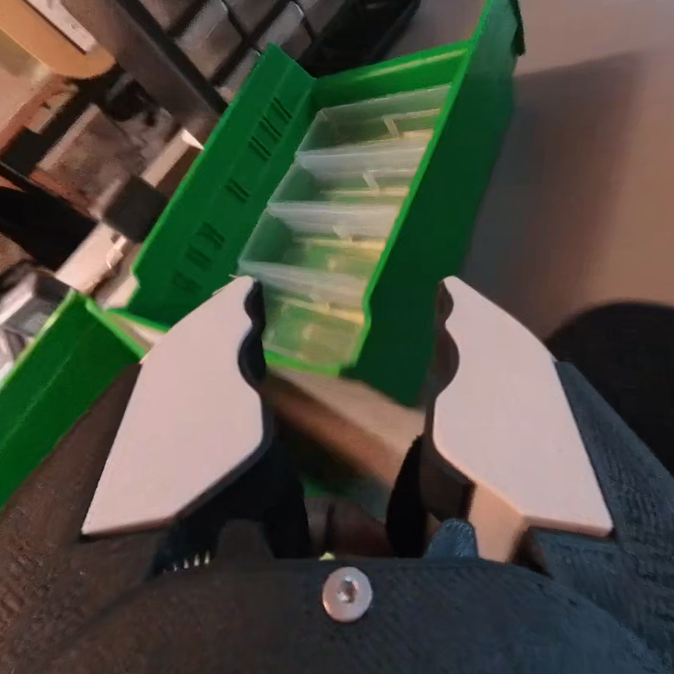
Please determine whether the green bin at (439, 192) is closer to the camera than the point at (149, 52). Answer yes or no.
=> yes
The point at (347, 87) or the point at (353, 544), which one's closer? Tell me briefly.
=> The point at (353, 544), I think.
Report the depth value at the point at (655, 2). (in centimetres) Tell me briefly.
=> It's roughly 28.0 centimeters from the lens.
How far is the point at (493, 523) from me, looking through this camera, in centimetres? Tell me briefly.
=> Looks like 6.6 centimeters.
